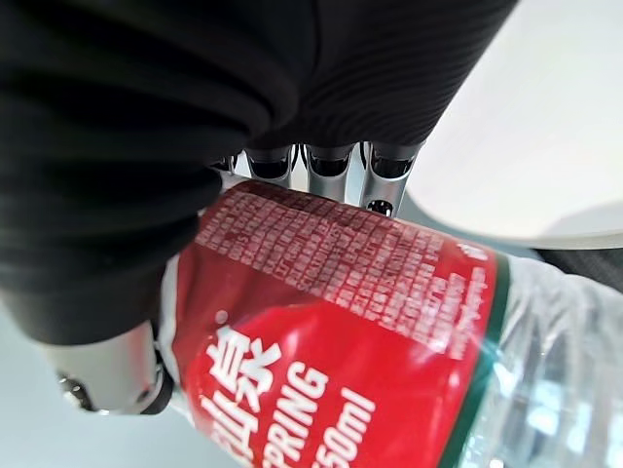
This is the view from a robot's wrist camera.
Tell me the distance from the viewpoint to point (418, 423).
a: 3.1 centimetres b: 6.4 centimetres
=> b
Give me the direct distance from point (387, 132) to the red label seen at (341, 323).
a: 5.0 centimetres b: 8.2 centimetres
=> a
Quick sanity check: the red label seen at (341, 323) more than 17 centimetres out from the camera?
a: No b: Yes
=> a
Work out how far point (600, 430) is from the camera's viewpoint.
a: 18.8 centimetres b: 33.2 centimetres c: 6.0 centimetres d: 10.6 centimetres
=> c
